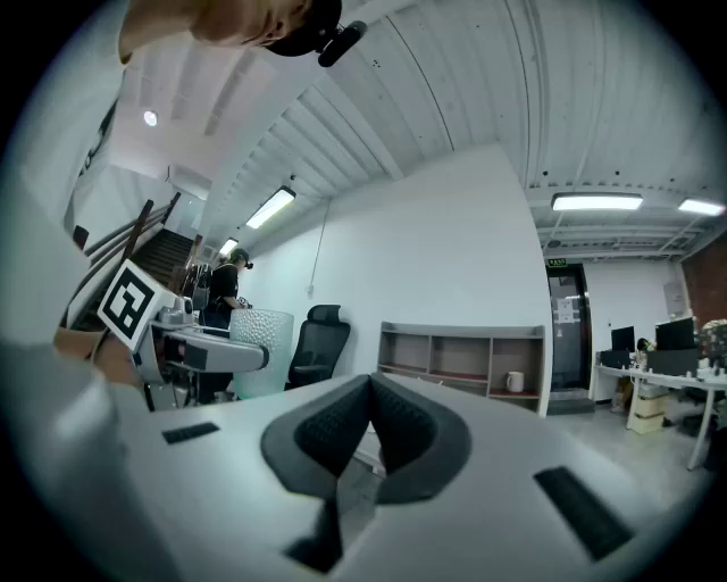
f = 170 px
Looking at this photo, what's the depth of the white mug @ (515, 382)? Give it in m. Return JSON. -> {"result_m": 0.59}
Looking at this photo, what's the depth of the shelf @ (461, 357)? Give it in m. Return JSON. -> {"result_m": 0.83}
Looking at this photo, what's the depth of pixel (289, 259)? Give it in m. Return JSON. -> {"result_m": 2.25}
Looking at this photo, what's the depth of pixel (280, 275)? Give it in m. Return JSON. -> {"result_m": 2.29}
